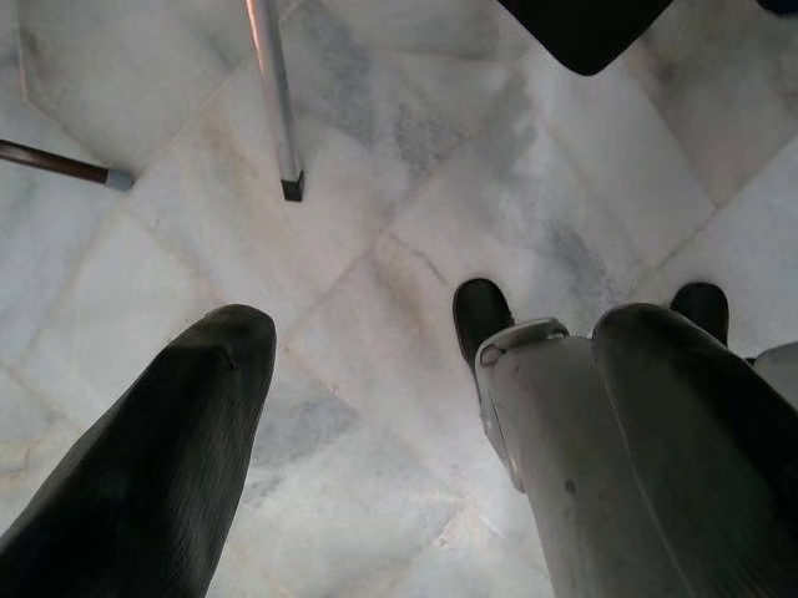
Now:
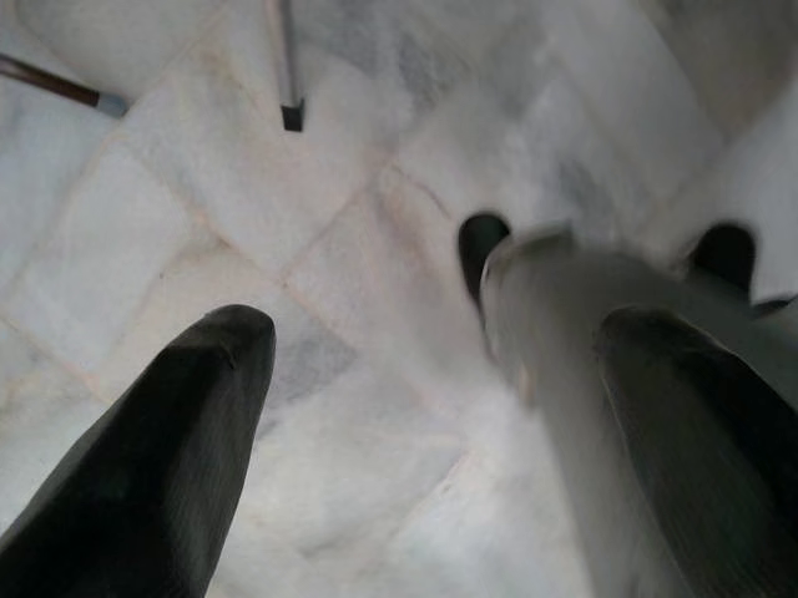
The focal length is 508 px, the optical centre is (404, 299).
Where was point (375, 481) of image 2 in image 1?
[376, 535]
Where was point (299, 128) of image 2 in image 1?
[299, 199]
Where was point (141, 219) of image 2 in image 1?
[148, 287]
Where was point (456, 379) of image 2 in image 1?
[453, 438]
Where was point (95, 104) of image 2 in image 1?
[102, 180]
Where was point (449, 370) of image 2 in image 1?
[446, 430]
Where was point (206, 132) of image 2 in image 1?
[209, 203]
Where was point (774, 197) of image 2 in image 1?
[766, 261]
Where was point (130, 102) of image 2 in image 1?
[136, 176]
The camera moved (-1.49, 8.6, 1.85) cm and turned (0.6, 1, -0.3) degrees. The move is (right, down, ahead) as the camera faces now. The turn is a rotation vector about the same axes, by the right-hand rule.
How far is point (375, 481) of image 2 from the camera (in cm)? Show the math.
Match in image 1: (376, 535)
Lens distortion: small
With the camera's turn undone = (376, 535) rotated by (-0.6, -1, 0.3) degrees = (366, 542)
Disparity in y = 542 - 481 = 61 px
Pixels from centre = 542 - 299 = 243 px
Depth = (focal length × move down - pixels from centre × move ahead) / disparity = (508 × 8.6 - 243 × 1.85) / 61 = (4368.8 - 449.55) / 61 = 3919.25 / 61 = 64.2 cm
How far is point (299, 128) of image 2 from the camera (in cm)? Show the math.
Match in image 1: (299, 199)
Lens distortion: small
With the camera's turn undone = (299, 199) rotated by (-0.6, -1, 0.3) degrees = (290, 204)
Disparity in y = 204 - 128 = 76 px
Pixels from centre = 204 - 299 = -95 px
Depth = (focal length × move down - pixels from centre × move ahead) / disparity = (508 × 8.6 - (-95) × 1.85) / 76 = (4368.8 - (-175.75)) / 76 = 4544.55 / 76 = 59.8 cm
